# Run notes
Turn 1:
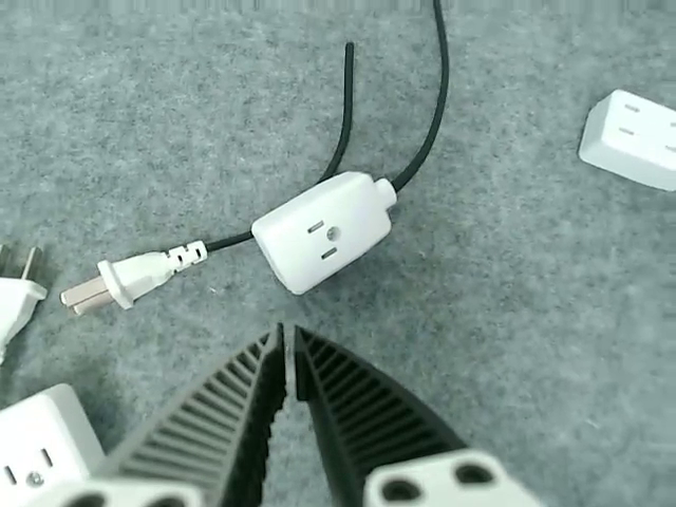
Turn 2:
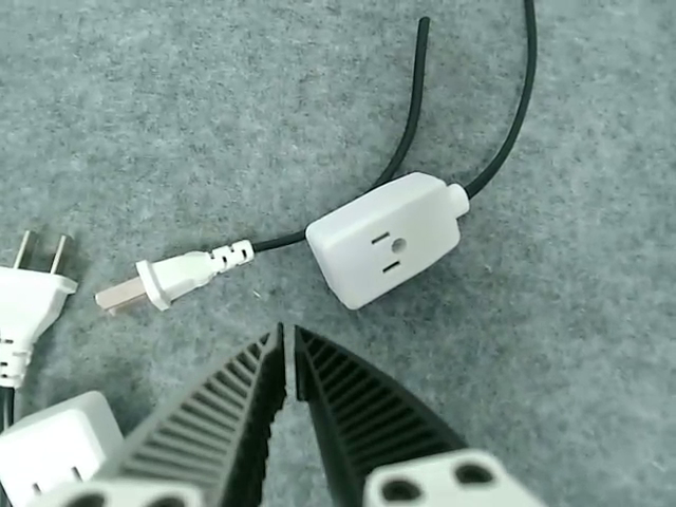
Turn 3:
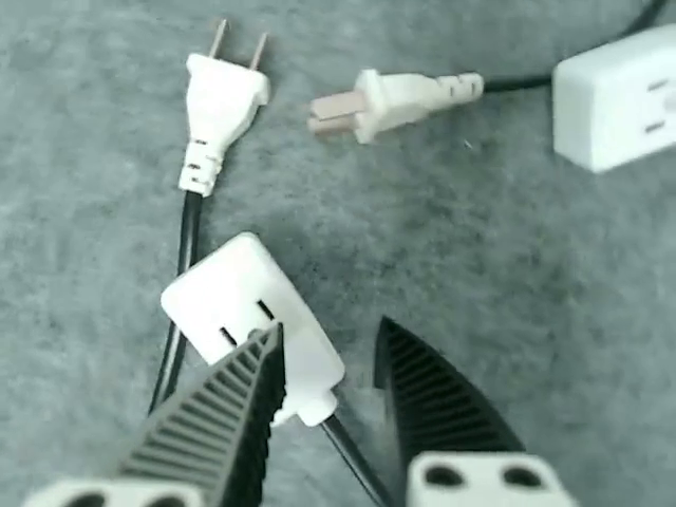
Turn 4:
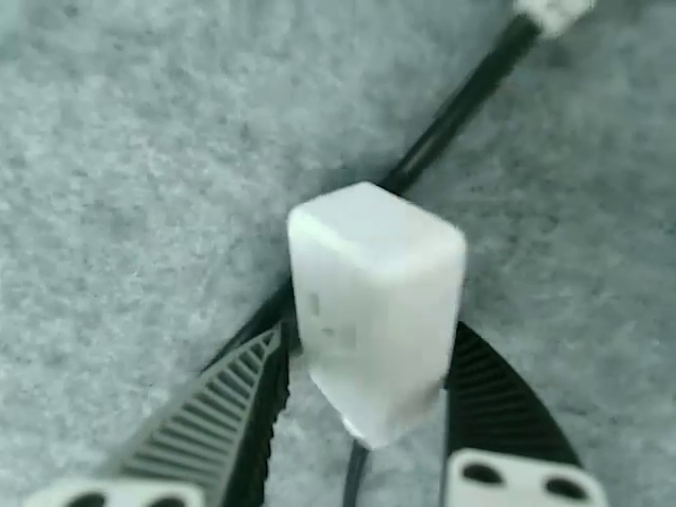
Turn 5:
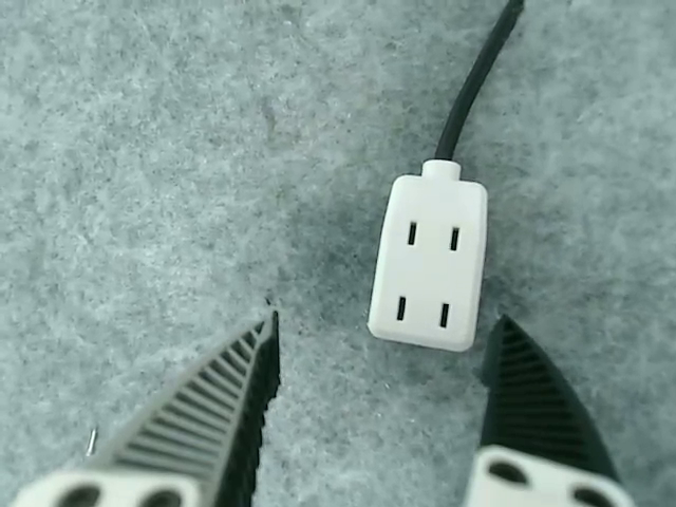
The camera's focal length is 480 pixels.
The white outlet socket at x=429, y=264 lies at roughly 0.13m from the camera.
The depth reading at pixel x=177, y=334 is 0.17m.
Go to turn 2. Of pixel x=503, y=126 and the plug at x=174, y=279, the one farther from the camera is pixel x=503, y=126.
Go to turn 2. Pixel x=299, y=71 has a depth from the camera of 0.19m.
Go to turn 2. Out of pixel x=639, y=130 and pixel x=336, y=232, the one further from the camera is pixel x=639, y=130.
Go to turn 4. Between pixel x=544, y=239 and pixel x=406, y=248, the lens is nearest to pixel x=406, y=248.
